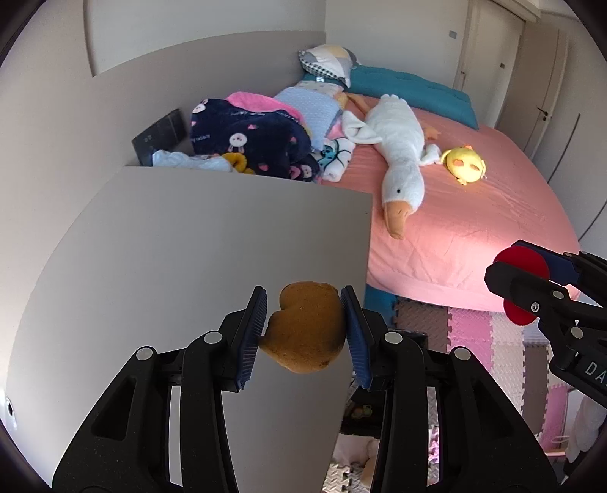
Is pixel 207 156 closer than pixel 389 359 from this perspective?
No

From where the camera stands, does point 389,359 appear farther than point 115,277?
No

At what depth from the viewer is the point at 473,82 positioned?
2394 millimetres

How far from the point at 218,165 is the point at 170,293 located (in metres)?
0.27

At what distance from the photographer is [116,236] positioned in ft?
0.83

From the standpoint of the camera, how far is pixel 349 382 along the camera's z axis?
16.6cm

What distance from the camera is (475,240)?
2.165 feet

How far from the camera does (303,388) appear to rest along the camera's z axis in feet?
0.53

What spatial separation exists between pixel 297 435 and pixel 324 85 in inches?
63.09

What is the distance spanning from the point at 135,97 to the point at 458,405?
2.007ft

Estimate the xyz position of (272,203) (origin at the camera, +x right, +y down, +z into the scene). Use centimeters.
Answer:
(-4.0, -4.9, 29.2)

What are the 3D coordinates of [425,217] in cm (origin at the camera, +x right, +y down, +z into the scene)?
(39.3, -7.8, 68.7)

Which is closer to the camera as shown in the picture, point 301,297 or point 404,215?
point 301,297

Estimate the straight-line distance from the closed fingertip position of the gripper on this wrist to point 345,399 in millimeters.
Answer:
103

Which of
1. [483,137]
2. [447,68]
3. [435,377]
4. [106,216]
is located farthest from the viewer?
[447,68]

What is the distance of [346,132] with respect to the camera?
82.8 centimetres

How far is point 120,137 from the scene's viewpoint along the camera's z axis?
1.108 ft

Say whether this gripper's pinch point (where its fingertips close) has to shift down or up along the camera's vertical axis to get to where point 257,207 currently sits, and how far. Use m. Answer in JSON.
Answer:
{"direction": "up", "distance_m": 0.077}

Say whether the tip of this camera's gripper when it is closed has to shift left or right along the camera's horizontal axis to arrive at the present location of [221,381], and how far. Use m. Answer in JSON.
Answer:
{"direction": "left", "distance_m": 0.027}

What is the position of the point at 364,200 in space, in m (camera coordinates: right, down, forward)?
(0.080, -0.054, 0.299)

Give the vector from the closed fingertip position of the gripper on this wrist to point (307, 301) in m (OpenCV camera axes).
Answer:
(0.001, -0.008, -0.030)

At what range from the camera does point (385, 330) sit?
0.274ft

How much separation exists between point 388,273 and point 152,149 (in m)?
0.86

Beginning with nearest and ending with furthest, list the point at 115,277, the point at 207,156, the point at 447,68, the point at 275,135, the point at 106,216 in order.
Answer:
the point at 115,277 < the point at 106,216 < the point at 275,135 < the point at 207,156 < the point at 447,68

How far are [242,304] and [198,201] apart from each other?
6.62 inches

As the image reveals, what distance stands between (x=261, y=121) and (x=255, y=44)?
0.60 m

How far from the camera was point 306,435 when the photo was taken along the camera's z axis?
0.450 feet
